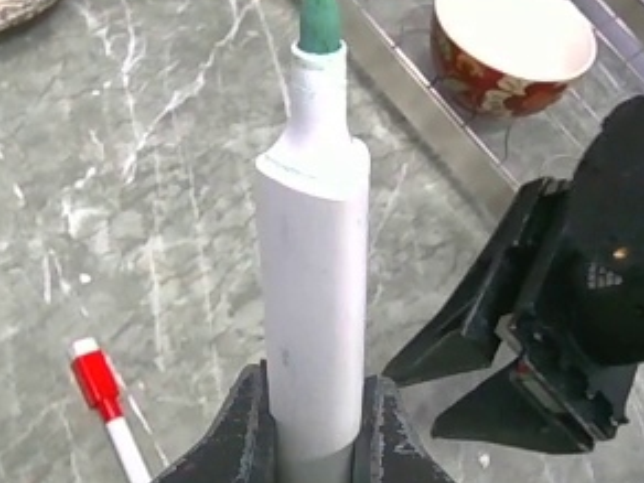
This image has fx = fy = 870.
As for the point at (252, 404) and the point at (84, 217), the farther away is the point at (84, 217).
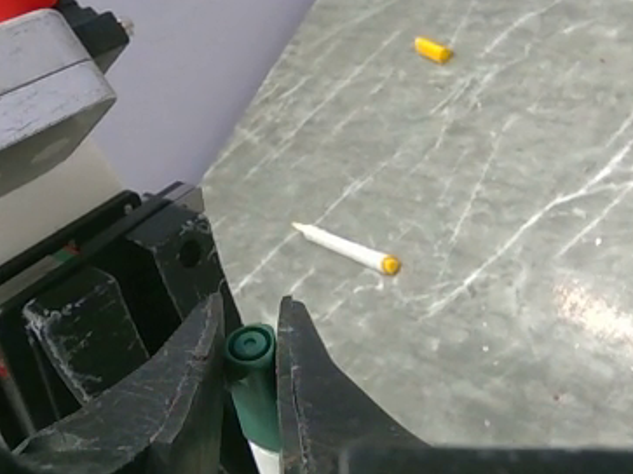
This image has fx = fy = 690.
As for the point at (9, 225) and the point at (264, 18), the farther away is the point at (264, 18).
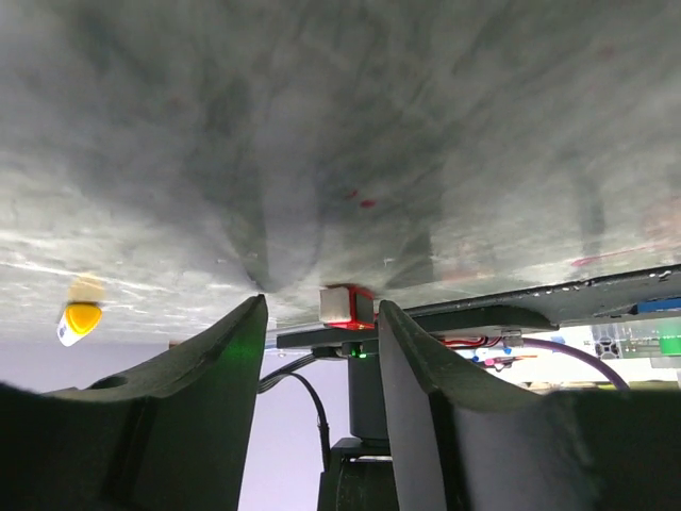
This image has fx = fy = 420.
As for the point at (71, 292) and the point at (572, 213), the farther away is the point at (71, 292).
